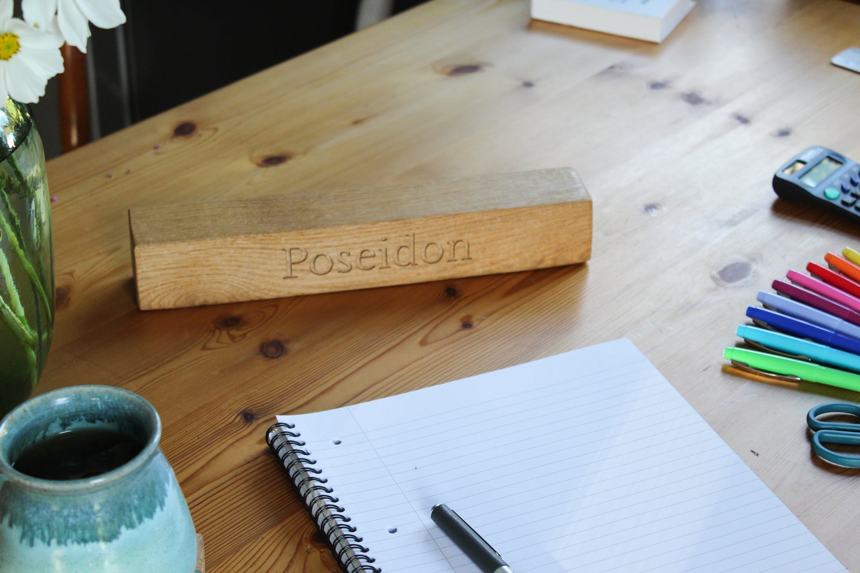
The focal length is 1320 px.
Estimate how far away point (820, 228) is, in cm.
101.2
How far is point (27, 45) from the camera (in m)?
0.663
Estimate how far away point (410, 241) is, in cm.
93.5
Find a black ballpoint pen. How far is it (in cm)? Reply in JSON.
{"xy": [468, 540], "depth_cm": 73.6}
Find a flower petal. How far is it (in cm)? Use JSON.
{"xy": [32, 35], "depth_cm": 66.3}
